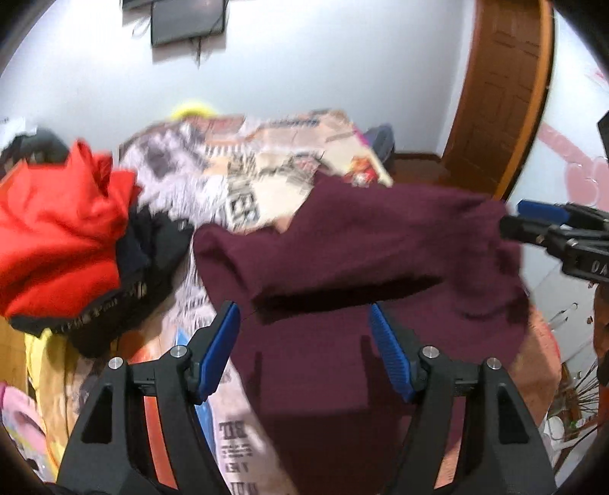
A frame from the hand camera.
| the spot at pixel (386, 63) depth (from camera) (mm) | 1183 |
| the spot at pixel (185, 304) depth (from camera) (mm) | 274 |
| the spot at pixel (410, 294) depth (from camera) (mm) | 169 |
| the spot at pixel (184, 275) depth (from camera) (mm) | 332 |
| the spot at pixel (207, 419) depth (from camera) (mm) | 160 |
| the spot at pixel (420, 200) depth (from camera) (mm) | 160 |
